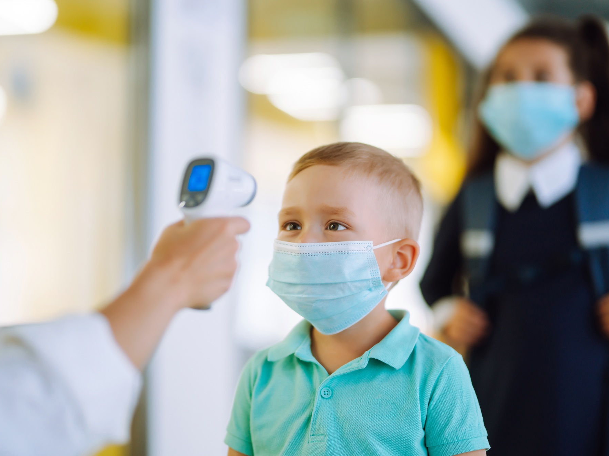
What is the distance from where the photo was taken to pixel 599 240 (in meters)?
1.19

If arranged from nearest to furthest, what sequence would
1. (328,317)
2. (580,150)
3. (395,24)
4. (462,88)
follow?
(328,317) < (580,150) < (395,24) < (462,88)

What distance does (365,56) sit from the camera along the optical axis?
4356 millimetres

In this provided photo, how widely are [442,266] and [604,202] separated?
0.44 m

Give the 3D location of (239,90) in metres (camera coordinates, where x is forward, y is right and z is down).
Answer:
(2.78, -0.32, -0.68)

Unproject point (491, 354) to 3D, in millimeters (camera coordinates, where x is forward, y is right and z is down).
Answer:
(1241, 408, 277)

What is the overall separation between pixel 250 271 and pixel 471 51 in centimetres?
444

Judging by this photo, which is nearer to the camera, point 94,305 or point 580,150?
point 580,150

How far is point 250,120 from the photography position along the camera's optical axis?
3072 mm

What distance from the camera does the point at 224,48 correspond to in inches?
104

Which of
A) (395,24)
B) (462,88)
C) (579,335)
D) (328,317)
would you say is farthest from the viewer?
(462,88)

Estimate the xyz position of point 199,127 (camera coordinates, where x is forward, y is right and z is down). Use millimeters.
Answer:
(2479, -460, -443)

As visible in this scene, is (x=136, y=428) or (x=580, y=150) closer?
(x=580, y=150)

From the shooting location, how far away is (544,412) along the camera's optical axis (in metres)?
1.11

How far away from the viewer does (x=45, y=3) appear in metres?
1.89

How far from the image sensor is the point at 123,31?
2.24 m

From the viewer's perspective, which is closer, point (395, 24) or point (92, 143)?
point (92, 143)

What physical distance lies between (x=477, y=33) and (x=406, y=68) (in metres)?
1.58

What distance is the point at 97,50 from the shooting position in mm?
2139

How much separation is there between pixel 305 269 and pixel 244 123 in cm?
215

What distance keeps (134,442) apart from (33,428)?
1.72m

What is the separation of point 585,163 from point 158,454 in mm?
1794

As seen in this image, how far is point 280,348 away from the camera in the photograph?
901 mm
